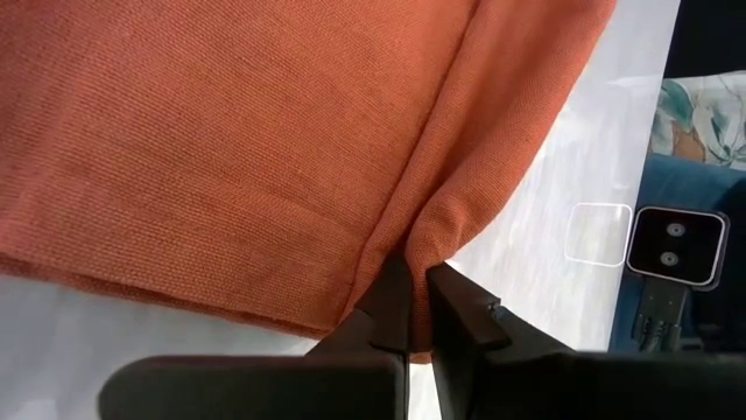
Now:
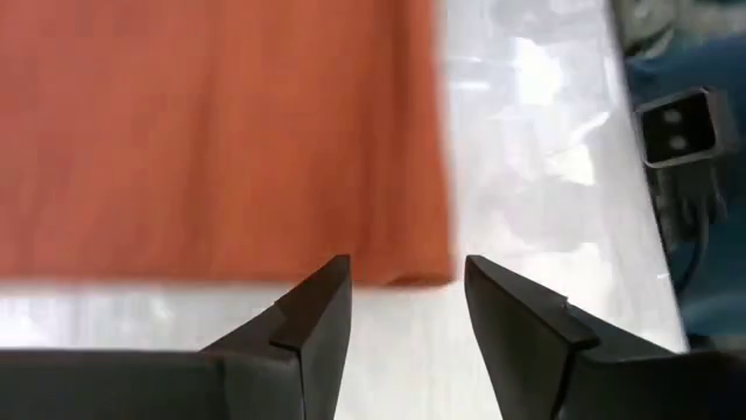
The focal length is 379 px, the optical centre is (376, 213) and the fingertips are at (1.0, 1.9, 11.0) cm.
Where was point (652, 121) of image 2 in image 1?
[651, 226]
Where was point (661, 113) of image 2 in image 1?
[665, 222]
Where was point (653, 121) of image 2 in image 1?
[653, 227]
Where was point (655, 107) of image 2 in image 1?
[661, 212]
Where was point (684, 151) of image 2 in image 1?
[671, 271]
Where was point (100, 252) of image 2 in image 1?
out of view
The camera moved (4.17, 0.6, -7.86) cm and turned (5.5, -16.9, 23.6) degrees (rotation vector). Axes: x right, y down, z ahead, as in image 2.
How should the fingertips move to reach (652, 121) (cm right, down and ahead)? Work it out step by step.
In image 1: (651, 226)
Lens distortion: small
With the camera's turn undone = (651, 226) rotated by (-5.5, 16.9, -23.6) degrees = (851, 97)
Parallax in x = 851 - 652 = 199 px
Pixels from centre = 851 - 376 = 475 px
Depth = (focal length * move right - pixels from centre * move ahead) / parallax = (379 * 4.17 - 475 * (-7.86)) / 199 = (1580.43 - (-3733.5)) / 199 = 5313.93 / 199 = 26.7 cm
Right of the camera ~ 19.7 cm
Down from the camera ~ -6.5 cm
Offset = (right, down, depth) - fingertips = (19.7, -6.5, 26.7) - (1.0, 1.9, 11.0) = (18.7, -8.4, 15.7) cm
Between the fingers? no
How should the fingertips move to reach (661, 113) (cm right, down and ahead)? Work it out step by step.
In image 1: (665, 222)
Lens distortion: small
With the camera's turn undone = (665, 222) rotated by (-5.5, 16.9, -23.6) degrees = (870, 83)
Parallax in x = 870 - 661 = 209 px
Pixels from centre = 870 - 376 = 494 px
Depth = (focal length * move right - pixels from centre * move ahead) / parallax = (379 * 4.17 - 494 * (-7.86)) / 209 = (1580.43 - (-3882.84)) / 209 = 5463.27 / 209 = 26.1 cm
Right of the camera ~ 19.9 cm
Down from the camera ~ -7.0 cm
Offset = (right, down, depth) - fingertips = (19.9, -7.0, 26.1) - (1.0, 1.9, 11.0) = (18.9, -8.9, 15.1) cm
Between the fingers? no
